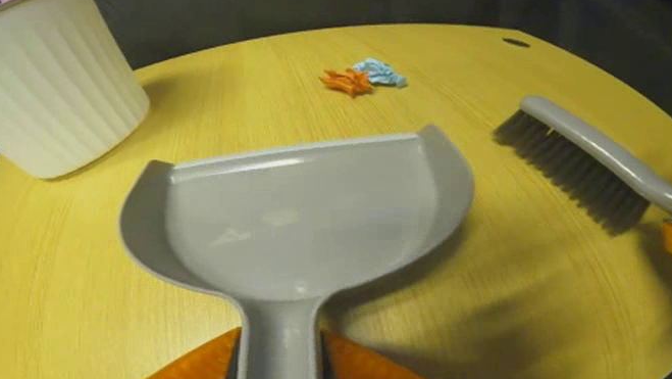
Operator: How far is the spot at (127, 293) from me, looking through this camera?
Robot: 165 mm.
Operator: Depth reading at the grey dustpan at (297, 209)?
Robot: 200 mm.
